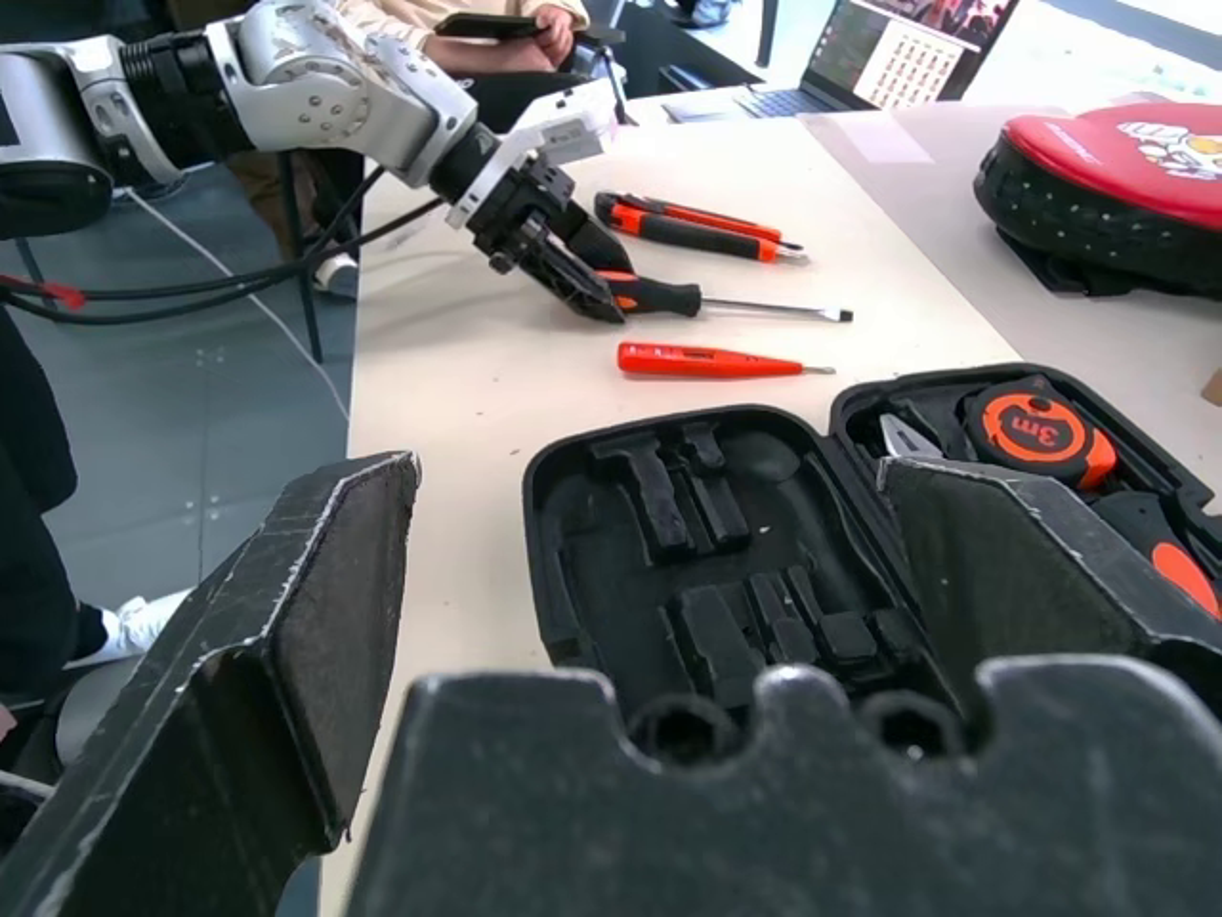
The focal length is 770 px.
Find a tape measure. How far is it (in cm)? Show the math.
Pixel: (1024, 428)
Edges: (985, 392), (1086, 487)
Span in the image = sqrt((1086 - 985)**2 + (487 - 392)**2) = 139 px
True span ~ 6.3 cm
Depth = focal length * true span / span in the image = 770 * 6.3 / 139 = 34.9 cm
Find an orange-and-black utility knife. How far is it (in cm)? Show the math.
Pixel: (659, 220)
Edges: (596, 206), (804, 255)
Span in the image = sqrt((804 - 596)**2 + (255 - 206)**2) = 214 px
True span ~ 14.8 cm
Depth = focal length * true span / span in the image = 770 * 14.8 / 214 = 53.3 cm
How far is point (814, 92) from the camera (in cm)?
116.1
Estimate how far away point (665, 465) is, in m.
0.36
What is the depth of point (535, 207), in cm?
41.8
